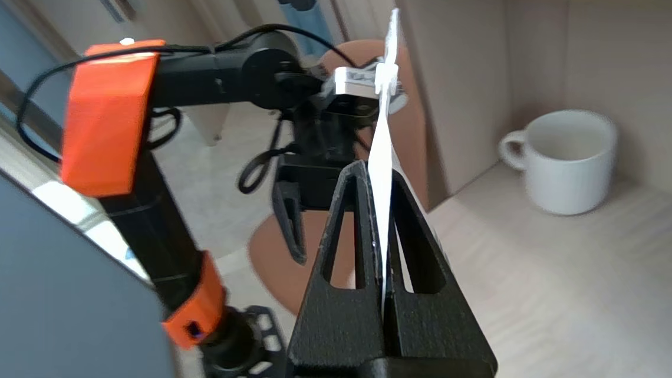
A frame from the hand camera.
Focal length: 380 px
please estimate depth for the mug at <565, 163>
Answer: 15.9 inches
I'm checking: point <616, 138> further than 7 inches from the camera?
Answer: yes
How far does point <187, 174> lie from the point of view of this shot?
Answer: 85.5 inches
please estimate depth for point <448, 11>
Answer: 15.2 inches
